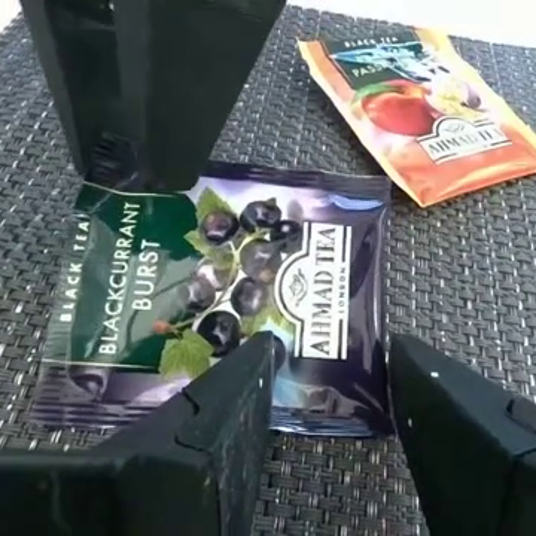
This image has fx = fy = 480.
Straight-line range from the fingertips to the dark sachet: 3 cm.
